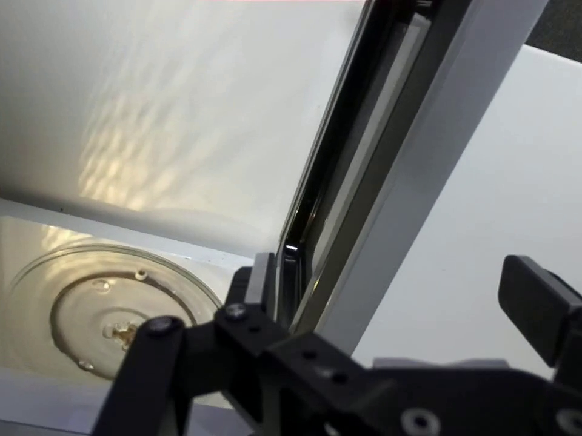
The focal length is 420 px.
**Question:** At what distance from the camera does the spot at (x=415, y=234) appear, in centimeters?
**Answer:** 19.7 centimeters

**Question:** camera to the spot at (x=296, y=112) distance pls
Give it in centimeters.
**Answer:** 43.0 centimeters

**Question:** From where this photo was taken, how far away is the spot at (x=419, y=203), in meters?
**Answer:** 0.189 meters

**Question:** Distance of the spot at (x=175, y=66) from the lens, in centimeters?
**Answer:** 41.0 centimeters

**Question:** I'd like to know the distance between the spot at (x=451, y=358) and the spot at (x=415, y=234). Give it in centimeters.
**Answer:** 47.8 centimeters

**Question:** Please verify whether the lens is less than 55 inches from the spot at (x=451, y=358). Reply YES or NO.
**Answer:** YES

